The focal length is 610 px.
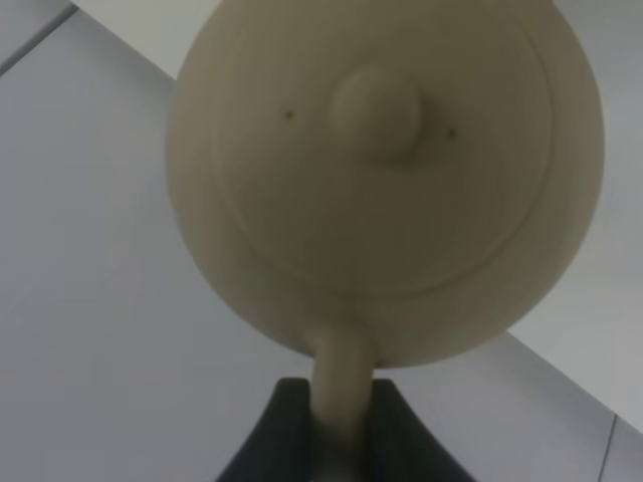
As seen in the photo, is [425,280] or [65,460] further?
[65,460]

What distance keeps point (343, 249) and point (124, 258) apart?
217mm

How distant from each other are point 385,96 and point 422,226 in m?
0.02

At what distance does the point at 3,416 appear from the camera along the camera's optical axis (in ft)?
0.86

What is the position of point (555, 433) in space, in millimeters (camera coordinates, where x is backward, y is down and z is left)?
(-362, 111, -135)

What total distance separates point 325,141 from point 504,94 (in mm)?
32

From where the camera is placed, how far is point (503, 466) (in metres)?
0.34

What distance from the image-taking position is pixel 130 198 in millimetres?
303

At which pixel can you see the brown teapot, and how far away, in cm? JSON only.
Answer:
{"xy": [387, 171], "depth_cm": 10.4}

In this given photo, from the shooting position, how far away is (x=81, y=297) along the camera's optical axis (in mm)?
284

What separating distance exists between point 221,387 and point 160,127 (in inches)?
5.35

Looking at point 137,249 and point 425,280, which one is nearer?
point 425,280

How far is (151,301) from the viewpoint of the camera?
0.978 feet

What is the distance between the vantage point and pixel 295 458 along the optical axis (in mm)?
89

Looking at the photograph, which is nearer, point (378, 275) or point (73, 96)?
point (378, 275)

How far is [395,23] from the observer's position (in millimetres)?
102

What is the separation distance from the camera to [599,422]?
1.229ft

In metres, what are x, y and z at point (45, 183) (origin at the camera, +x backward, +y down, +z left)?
(-0.289, -0.029, 0.132)
